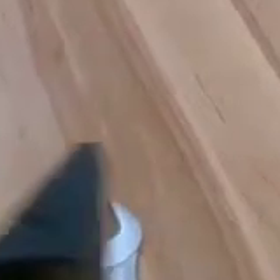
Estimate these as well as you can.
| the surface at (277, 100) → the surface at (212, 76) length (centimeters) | 3.2 |
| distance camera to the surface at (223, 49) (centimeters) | 26.9 |
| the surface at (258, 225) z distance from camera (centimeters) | 22.6 |
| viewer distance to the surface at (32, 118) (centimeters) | 25.6 |
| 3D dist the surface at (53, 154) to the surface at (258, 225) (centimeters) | 9.0 |
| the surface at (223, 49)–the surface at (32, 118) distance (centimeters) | 9.4 |
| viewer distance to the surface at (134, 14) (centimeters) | 28.3 |
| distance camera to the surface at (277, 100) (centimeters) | 25.3 |
